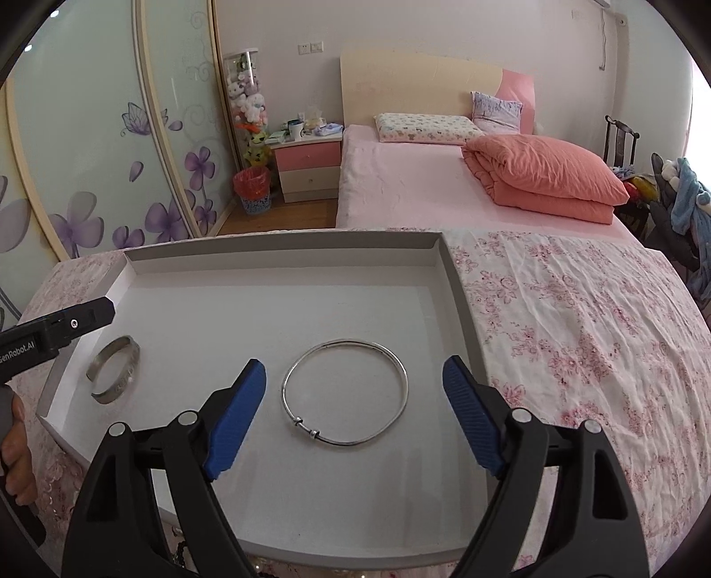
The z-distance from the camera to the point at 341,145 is 157 centimetres.
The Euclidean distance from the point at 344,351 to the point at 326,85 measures 204 centimetres.
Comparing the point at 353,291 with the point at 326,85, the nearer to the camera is the point at 353,291.
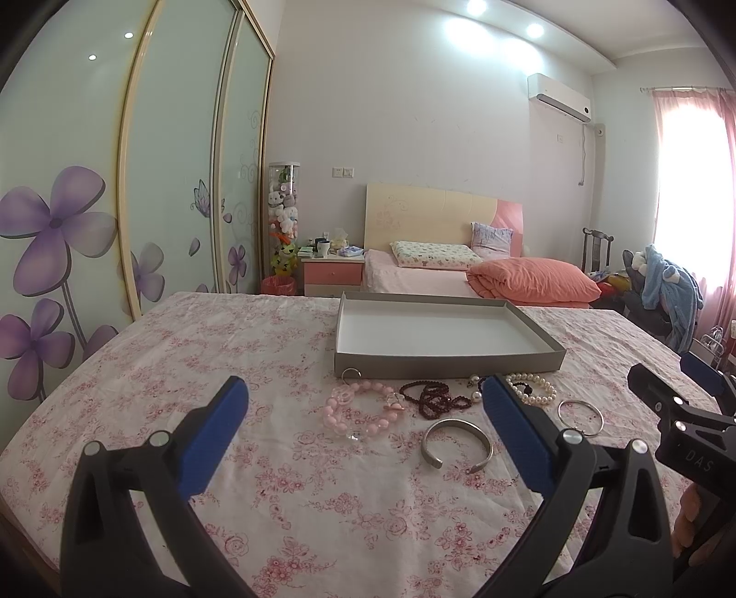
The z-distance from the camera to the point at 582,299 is 124 centimetres.
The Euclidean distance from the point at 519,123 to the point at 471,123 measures 55 centimetres.
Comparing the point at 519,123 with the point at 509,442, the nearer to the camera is the point at 509,442.
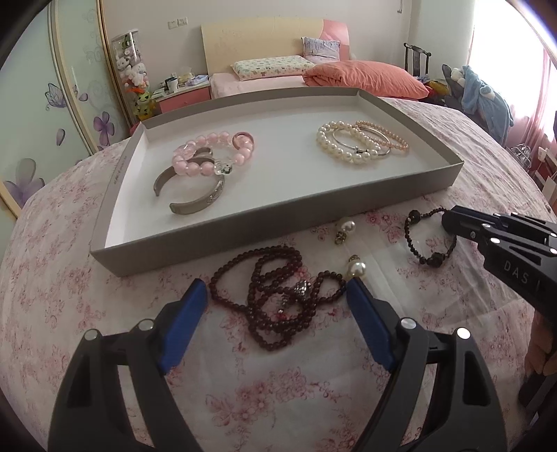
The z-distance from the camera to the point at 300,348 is 10 centimetres.
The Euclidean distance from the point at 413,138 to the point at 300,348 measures 26 centimetres.
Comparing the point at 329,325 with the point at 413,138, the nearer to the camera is the point at 329,325.
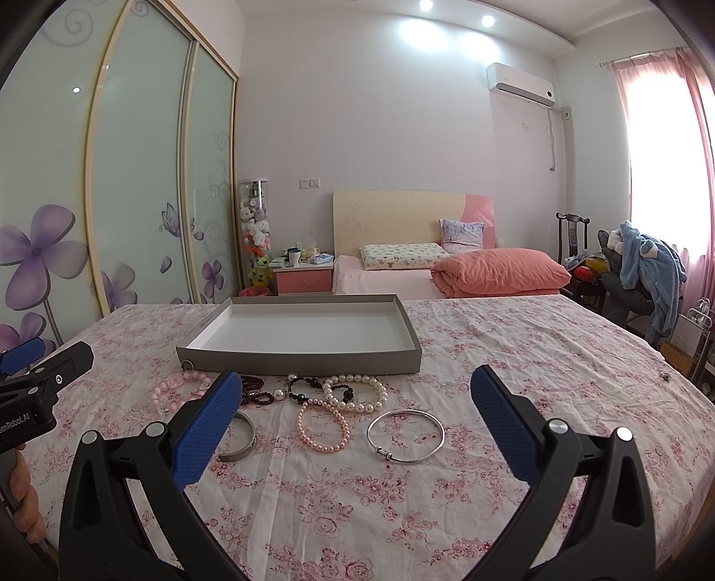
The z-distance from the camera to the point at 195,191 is 151 centimetres.
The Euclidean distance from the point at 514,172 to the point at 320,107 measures 198 centimetres.
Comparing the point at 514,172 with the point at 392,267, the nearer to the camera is the point at 392,267.
